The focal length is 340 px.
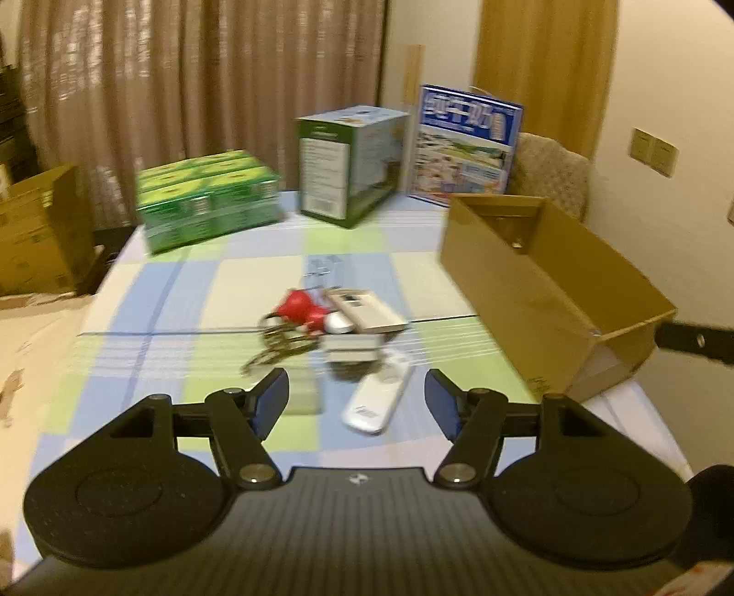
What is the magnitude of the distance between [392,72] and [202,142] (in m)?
0.85

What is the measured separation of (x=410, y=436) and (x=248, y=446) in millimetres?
288

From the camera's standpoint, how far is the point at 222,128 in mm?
1305

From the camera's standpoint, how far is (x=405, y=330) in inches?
17.65

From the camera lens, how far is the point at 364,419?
12.68 inches

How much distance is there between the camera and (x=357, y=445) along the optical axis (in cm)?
31.2

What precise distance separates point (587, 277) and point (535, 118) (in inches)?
20.89

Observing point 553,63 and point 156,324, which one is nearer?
point 156,324

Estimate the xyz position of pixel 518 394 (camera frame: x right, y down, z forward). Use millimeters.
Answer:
(192, 123, 369)

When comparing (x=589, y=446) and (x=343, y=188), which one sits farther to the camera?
(x=343, y=188)

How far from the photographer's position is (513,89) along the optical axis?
2.273 feet

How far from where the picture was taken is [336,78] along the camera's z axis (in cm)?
129.9

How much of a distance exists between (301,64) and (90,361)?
4.566ft

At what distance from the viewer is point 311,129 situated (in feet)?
1.85

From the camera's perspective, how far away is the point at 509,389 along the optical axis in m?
0.38

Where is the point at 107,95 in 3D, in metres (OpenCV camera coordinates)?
(-1.144, -0.899, 1.051)

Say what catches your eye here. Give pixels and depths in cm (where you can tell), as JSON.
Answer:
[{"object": "beige remote", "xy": [367, 312]}, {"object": "white remote", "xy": [379, 400], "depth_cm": 34.2}, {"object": "small grey box", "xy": [353, 344], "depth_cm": 35.2}, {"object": "green carton pack", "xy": [207, 202], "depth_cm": 54.2}, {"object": "blue carton", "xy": [464, 147], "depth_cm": 67.3}, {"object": "green-white box", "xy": [349, 165], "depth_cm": 57.4}]
